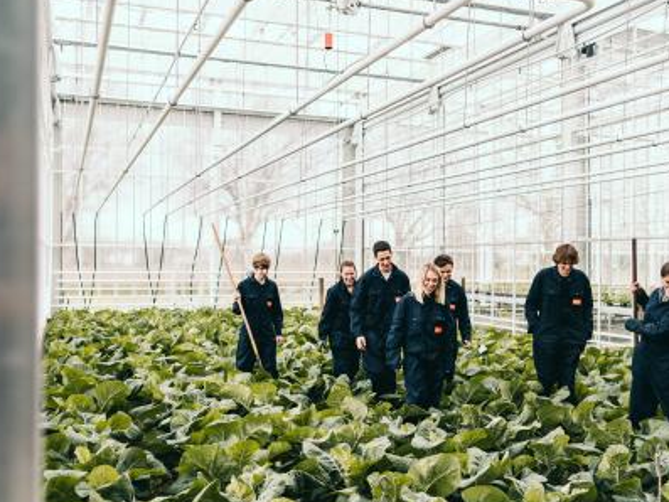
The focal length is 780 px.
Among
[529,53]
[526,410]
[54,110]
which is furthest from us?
[54,110]

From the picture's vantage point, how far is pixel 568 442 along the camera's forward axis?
5463 millimetres

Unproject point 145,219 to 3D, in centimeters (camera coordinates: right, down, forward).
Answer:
(-508, -84, 2206)

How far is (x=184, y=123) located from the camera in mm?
22932

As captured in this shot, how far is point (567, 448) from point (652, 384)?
47.5 inches

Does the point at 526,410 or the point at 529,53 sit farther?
the point at 529,53

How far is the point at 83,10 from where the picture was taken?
14.1 meters

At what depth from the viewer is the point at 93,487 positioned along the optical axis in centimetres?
423

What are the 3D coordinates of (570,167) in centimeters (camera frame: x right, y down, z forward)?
(404, -143, 1309)

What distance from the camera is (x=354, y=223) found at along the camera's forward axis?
77.6 feet

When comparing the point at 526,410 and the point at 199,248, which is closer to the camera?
the point at 526,410

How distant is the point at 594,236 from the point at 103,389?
27.1ft

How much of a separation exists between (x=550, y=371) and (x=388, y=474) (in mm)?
3610

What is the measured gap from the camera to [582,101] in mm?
12955

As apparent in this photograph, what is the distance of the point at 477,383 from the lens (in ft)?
24.3

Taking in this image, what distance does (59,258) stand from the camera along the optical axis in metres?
20.5

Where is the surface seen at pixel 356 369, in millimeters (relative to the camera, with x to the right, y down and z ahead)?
(248, 1304, 8600)

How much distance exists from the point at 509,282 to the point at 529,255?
1055 mm

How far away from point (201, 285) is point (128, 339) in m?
11.0

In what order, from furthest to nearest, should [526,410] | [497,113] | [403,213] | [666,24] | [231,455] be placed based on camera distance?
1. [403,213]
2. [666,24]
3. [497,113]
4. [526,410]
5. [231,455]

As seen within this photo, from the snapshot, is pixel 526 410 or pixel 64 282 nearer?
pixel 526 410

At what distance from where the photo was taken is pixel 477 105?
54.7ft

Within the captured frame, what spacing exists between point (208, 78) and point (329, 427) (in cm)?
1576
